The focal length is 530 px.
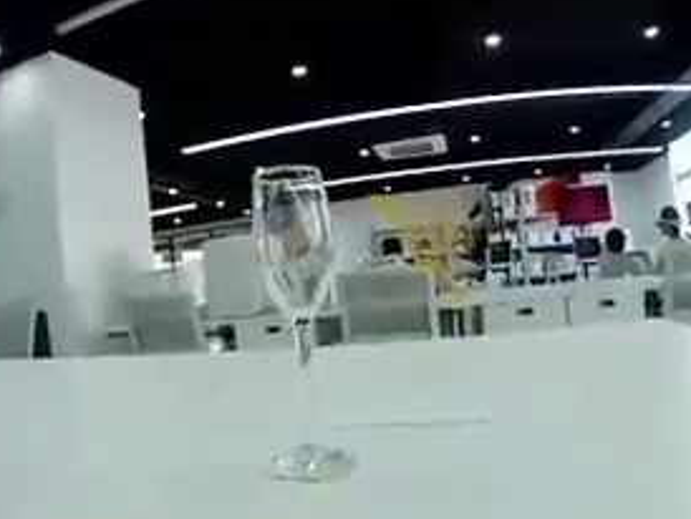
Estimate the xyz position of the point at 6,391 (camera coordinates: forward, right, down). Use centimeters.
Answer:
(76.4, -57.3, 23.0)

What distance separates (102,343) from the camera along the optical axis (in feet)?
8.644

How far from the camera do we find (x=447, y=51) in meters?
4.140

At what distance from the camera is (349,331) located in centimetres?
226.1

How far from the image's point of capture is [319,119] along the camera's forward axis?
4847 millimetres

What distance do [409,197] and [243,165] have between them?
65.42 inches

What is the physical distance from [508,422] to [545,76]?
16.029 ft

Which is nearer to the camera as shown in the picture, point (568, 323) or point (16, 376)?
point (16, 376)

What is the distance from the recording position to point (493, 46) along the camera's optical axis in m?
4.072

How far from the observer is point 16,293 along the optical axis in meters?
2.512

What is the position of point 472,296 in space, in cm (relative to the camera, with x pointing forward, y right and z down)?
(234.0, 57.4, 15.1)

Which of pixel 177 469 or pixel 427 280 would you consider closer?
pixel 177 469

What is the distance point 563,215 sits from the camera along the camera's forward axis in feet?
15.232

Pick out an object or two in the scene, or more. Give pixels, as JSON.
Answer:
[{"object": "stemmed glass", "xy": [298, 313]}]

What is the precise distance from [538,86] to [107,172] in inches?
153.27

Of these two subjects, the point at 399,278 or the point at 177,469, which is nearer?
the point at 177,469

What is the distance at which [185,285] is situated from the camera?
2.606 meters

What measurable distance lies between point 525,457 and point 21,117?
3117 mm
